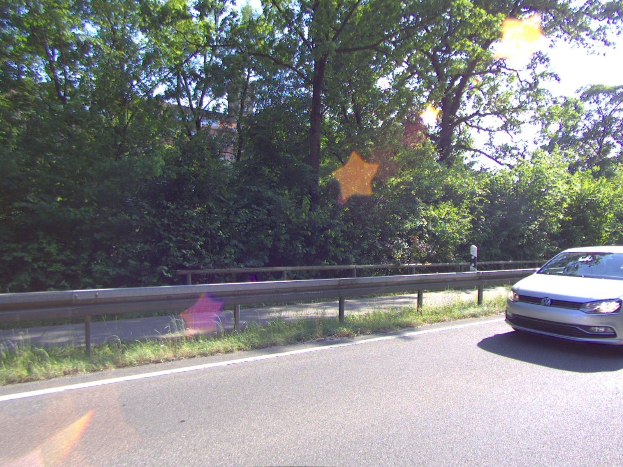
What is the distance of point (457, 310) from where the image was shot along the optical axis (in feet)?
26.5

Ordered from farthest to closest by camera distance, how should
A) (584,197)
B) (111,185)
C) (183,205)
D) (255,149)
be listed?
1. (584,197)
2. (255,149)
3. (183,205)
4. (111,185)

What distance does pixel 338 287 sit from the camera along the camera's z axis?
671 cm

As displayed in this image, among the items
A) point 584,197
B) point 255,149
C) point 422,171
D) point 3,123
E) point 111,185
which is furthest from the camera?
point 584,197

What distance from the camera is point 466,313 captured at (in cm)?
785

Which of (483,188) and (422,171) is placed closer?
(422,171)

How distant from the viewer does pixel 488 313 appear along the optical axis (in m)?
7.87

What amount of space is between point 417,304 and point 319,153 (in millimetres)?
6996

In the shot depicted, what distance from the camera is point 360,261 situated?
438 inches

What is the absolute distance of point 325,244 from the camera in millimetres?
10822

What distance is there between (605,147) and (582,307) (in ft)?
112

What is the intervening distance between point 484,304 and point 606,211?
14426mm

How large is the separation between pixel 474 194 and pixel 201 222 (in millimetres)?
11556

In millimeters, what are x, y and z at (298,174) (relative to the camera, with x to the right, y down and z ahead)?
(-473, -1943, 13203)

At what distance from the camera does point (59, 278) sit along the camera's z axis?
23.4 ft

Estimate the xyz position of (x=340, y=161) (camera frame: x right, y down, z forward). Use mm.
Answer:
(1881, -4628, 25677)

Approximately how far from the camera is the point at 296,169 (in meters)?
12.8

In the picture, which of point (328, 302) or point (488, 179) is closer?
point (328, 302)

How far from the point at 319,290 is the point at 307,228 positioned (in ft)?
14.2

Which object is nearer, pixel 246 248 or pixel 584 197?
pixel 246 248

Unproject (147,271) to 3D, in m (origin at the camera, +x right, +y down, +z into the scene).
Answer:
(-3.56, 0.80, 8.17)

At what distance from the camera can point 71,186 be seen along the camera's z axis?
7.70m

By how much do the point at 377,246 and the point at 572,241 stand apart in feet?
36.3
